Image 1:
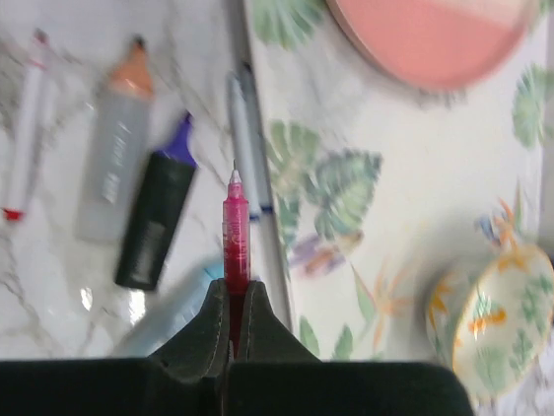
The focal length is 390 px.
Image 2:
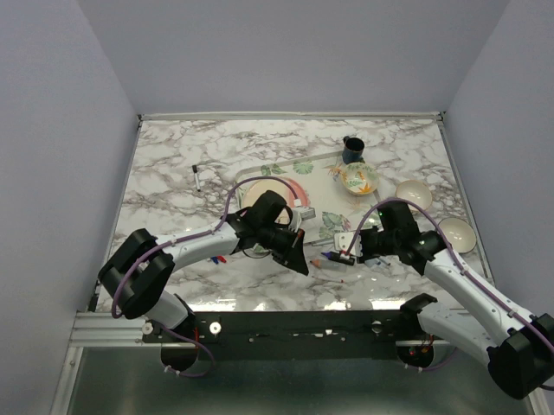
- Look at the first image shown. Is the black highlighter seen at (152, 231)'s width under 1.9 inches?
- yes
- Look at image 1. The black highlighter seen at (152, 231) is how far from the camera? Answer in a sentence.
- I'd estimate 8.0 inches.
